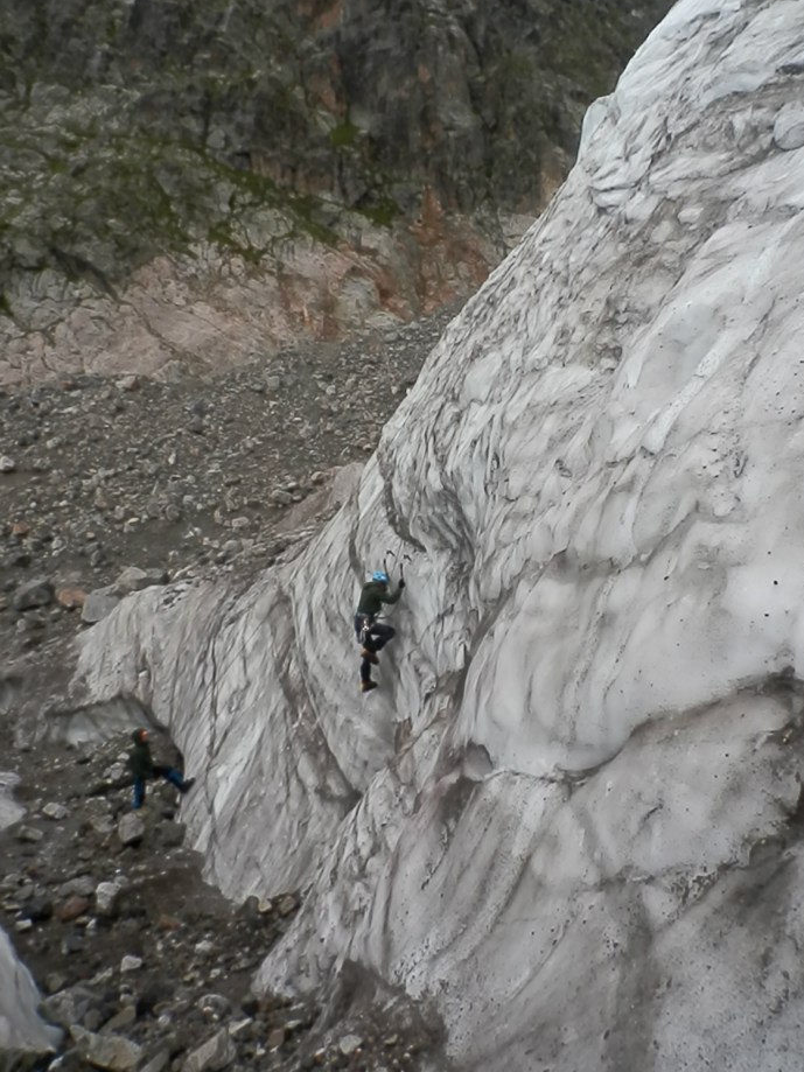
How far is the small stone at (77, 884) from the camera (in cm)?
816.4
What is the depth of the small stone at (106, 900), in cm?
789.5
